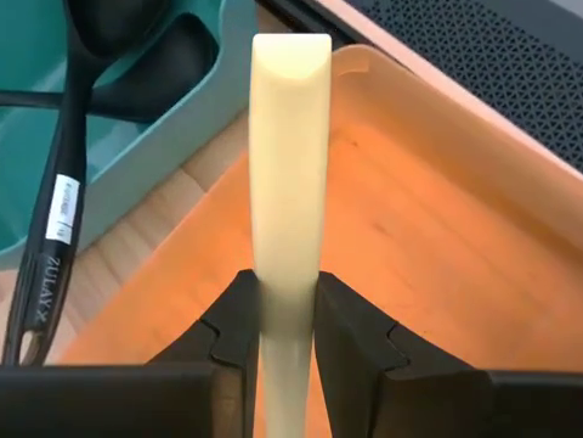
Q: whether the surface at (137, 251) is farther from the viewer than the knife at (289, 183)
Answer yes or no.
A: Yes.
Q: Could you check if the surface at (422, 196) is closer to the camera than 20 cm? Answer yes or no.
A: No.
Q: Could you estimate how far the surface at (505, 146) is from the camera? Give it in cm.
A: 19.8 cm or so.
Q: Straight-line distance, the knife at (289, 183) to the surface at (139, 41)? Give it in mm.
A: It's about 265 mm.
